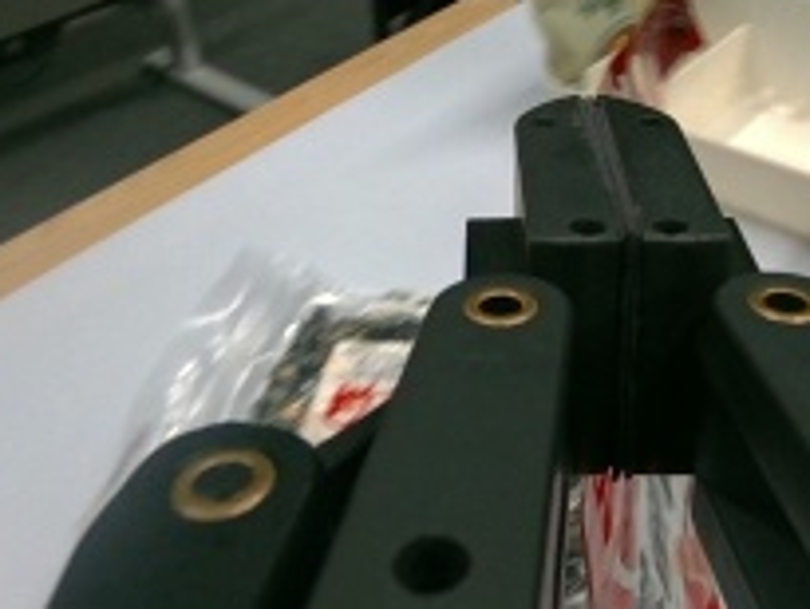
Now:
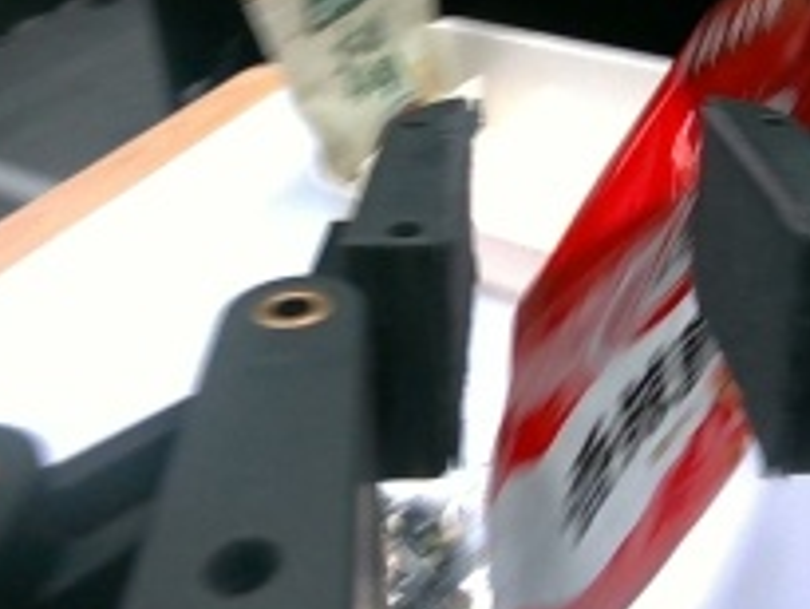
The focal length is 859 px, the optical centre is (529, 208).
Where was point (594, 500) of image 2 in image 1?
hidden
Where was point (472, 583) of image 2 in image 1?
hidden
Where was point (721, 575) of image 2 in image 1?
out of view
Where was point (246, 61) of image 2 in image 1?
out of view
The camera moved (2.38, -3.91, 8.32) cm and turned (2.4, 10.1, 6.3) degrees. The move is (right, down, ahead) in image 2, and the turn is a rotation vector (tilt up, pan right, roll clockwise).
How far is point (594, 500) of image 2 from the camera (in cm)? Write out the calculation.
Match in image 1: hidden, so can't triangulate
Depth by eye ≈ 21.5 cm
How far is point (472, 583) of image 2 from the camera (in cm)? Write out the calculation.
Match in image 1: hidden, so can't triangulate
Depth by eye ≈ 31.8 cm
